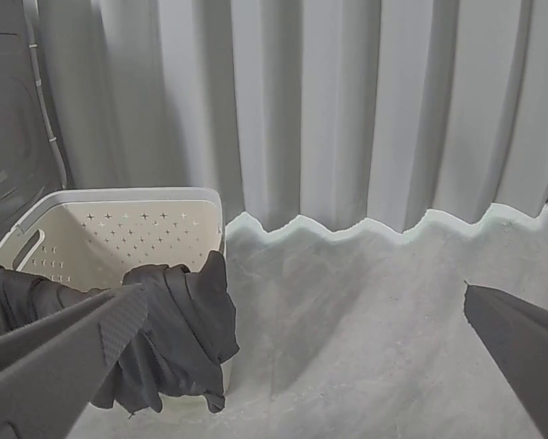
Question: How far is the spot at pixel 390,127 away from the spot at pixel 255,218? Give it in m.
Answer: I'd say 0.482 m.

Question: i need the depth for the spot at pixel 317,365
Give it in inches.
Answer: The depth is 28.7 in.

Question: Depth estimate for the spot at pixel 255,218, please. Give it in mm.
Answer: Somewhere near 1069 mm.

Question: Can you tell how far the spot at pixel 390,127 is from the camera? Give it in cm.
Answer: 87.4 cm, roughly.

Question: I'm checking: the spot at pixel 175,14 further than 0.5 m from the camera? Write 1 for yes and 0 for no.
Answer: 1

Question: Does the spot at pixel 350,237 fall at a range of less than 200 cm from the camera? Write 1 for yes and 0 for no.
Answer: 1

